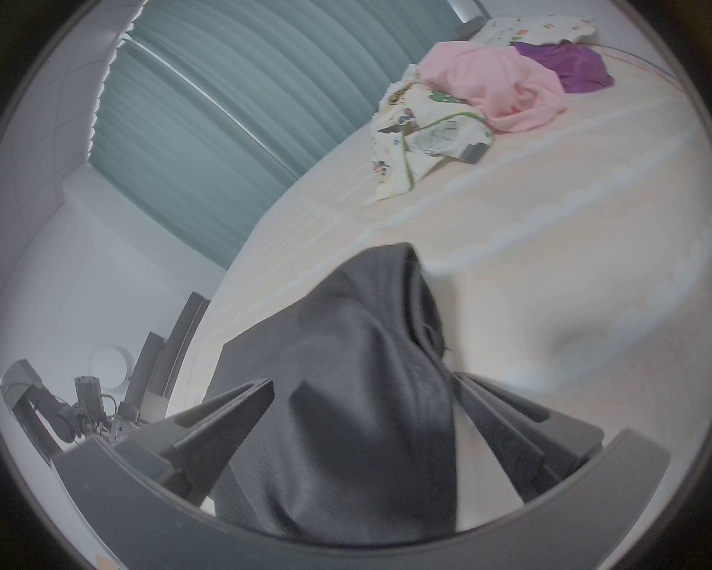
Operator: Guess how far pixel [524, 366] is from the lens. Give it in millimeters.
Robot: Approximately 62 mm.
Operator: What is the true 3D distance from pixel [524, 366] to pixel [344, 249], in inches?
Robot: Roughly 7.3 in.
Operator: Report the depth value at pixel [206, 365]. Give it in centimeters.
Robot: Maybe 35.6 cm.
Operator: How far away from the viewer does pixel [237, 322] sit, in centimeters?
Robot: Around 33.3 cm.
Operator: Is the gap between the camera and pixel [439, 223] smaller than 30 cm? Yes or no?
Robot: Yes
